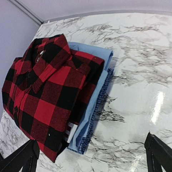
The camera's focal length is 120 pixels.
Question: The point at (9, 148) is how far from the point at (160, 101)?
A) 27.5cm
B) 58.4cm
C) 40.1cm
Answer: B

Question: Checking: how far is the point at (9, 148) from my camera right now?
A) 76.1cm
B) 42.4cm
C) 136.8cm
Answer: B

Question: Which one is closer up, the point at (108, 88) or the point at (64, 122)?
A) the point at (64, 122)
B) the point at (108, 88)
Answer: A

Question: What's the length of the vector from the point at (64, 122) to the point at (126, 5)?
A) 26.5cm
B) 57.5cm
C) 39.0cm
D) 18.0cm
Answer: C

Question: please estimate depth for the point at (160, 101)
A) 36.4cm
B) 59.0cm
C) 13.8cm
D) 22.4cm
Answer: D

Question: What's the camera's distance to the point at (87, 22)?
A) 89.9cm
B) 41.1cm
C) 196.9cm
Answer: B

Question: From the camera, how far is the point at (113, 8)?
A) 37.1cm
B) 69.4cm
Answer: A

